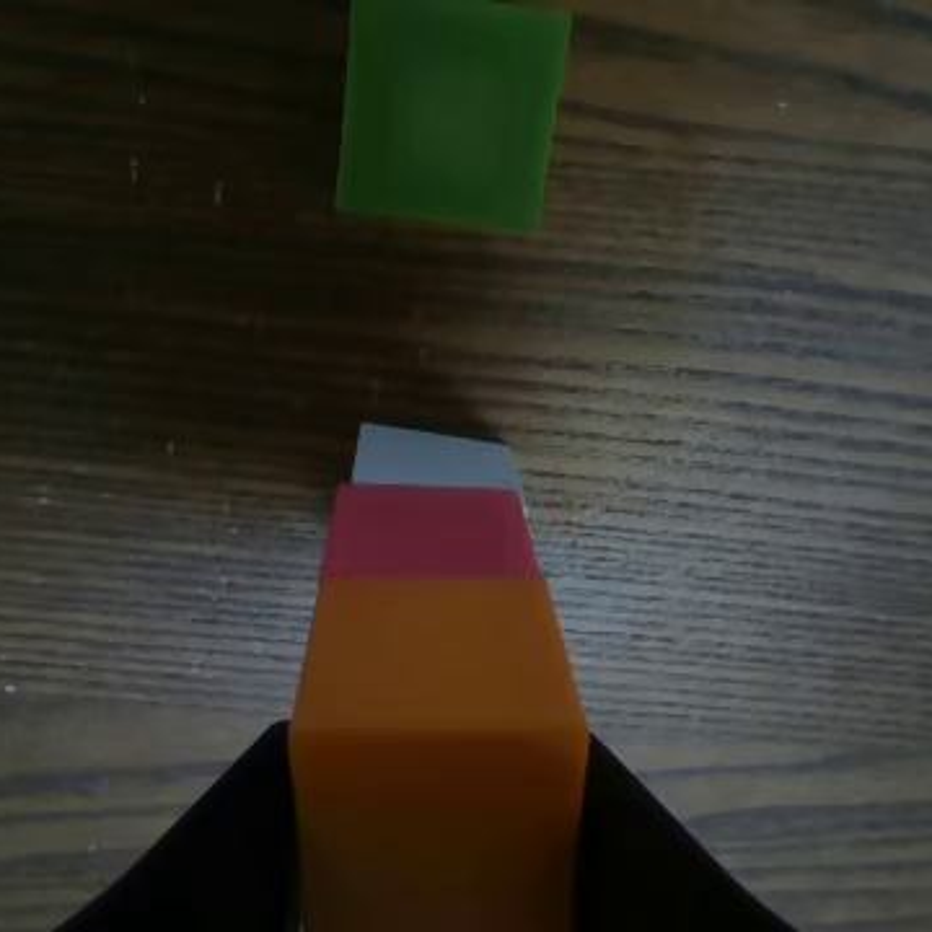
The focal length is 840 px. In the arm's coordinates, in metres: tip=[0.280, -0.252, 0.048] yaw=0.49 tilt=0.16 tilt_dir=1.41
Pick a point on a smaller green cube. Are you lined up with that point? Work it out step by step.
Smaller green cube: at (454, 60)
Going straight down, the gripper lands at: (423, 778)
Error right in the image ~ 0.005 m
Error up in the image ~ 0.078 m
Image right, in the arm's axes = (cos(yaw), sin(yaw)) = (cos(0.49), sin(0.49)) = (0.882, 0.471)
Image up, in the arm's axes = (-sin(yaw), cos(yaw)) = (-0.471, 0.882)
Move = error right * image right + error up * image up = 0.005 * (0.882, 0.471) + 0.078 * (-0.471, 0.882) = (-0.032, 0.071) m
New position = tip + move = (0.280, -0.252) + (-0.032, 0.071) = (0.248, -0.181) m
Length of the move = sqrt((-0.032)**2 + 0.071**2) = 0.078 m
Lined up (within 0.02 m)? 0.078 >= 0.02, so no
